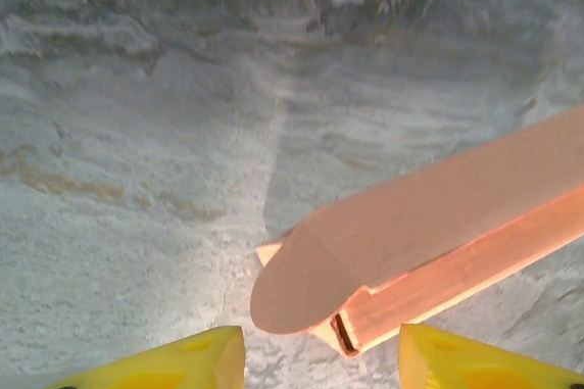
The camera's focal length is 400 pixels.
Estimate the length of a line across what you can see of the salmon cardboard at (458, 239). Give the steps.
True span ~ 4.7 cm
Opposite edges: (422, 169), (483, 287)
Apparent span = sqrt((483 - 422)**2 + (287 - 169)**2) = 133 px
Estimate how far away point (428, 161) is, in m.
0.26
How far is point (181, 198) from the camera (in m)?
0.22
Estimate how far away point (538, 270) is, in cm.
26.5
